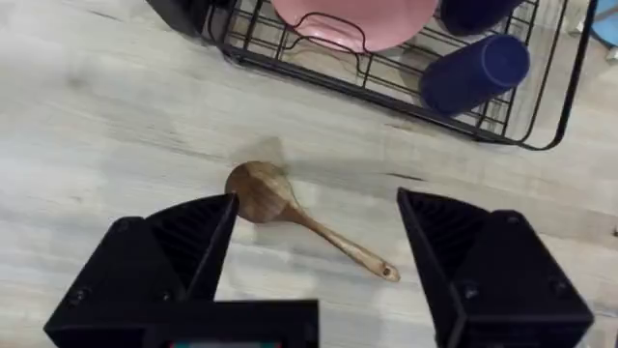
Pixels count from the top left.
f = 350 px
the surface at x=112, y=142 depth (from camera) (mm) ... 406
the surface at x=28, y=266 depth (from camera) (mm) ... 392
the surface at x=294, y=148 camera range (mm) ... 433
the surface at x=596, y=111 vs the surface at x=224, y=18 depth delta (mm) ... 79
